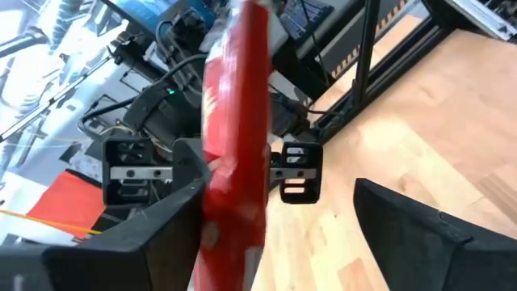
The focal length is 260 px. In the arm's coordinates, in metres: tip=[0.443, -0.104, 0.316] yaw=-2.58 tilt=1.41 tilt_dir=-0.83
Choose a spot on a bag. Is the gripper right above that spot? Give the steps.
Bag: at (234, 153)
Where the gripper would land: (284, 193)
Gap right in the image ≈ 0.005 m (measured parallel to the ground, though from here the point appears left of the landing spot)
Gap up in the image ≈ -0.005 m (measured parallel to the ground, though from here the point appears above the landing spot)
Image right, in the arm's axes = (cos(yaw), sin(yaw)) = (cos(-2.58), sin(-2.58)) = (-0.846, -0.533)
Image up, in the arm's axes = (-sin(yaw), cos(yaw)) = (0.533, -0.846)
Move = gap right * image right + gap up * image up = 0.005 * (-0.846, -0.533) + (-0.005) * (0.533, -0.846) = (-0.007, 0.002) m
New position = tip + move = (0.443, -0.104) + (-0.007, 0.002) = (0.436, -0.102) m
Length of the move = sqrt((-0.007)^2 + 0.002^2) = 0.007 m
Lined up (within 0.02 m)? 0.007 < 0.02, so yes
